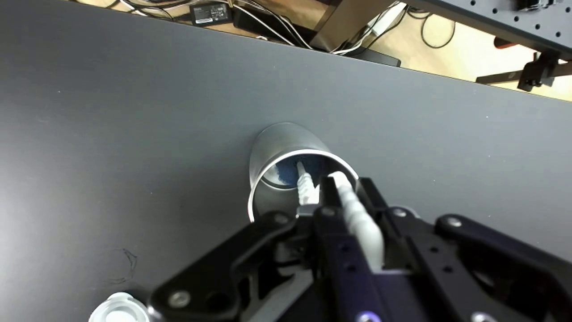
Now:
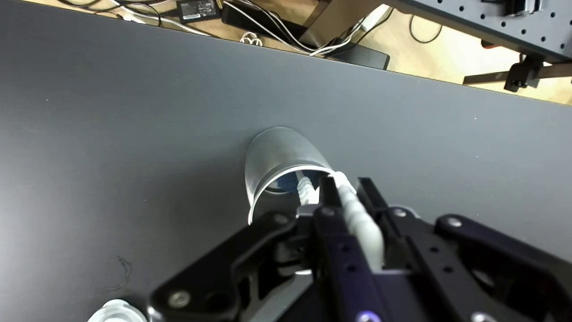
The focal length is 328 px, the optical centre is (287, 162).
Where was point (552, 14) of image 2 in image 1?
[567, 9]
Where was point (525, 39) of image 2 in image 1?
[539, 34]
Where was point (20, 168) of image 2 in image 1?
[31, 158]
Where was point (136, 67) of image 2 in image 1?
[145, 60]
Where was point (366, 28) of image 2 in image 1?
[377, 33]
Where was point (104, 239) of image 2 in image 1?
[110, 231]
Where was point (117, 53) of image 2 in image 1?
[127, 46]
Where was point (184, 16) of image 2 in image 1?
[196, 20]
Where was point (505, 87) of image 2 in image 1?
[518, 87]
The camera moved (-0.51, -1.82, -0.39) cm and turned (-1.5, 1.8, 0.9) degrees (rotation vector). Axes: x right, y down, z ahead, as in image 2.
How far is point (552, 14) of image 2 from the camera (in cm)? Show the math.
Same point in image 1: (567, 9)
Lens distortion: small
Without the rotation = (567, 9) rotated by (1.5, -1.8, -0.9) degrees = (551, -2)
Disparity in y = -2 - 14 = -16 px
Pixels from centre = -2 - 162 = -164 px
Depth = (focal length × move down - pixels from centre × move ahead) / disparity = (328 × (-1.82) - (-164) × (-0.39)) / (-16) = (-596.96 - 63.96) / (-16) = -660.92 / (-16) = 41.3 cm
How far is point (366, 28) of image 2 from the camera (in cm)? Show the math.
Same point in image 1: (377, 33)
Lens distortion: small
Without the rotation = (377, 33) rotated by (1.5, -1.8, -0.9) degrees = (365, 23)
Disparity in y = 23 - 28 = -5 px, too small to triangulate
Estimated depth ≈ 119.1 cm
